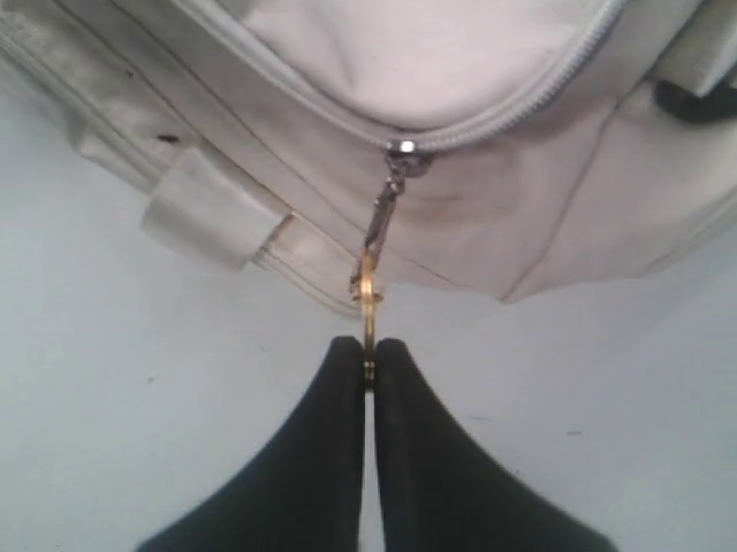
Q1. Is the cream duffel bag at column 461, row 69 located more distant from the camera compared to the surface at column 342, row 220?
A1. nope

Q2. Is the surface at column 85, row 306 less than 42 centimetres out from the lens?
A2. yep

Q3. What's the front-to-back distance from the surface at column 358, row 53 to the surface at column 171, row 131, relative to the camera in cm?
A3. 4 centimetres

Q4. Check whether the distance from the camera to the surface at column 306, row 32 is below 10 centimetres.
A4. nope

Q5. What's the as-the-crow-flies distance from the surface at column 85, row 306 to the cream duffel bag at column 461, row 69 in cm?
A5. 26 centimetres

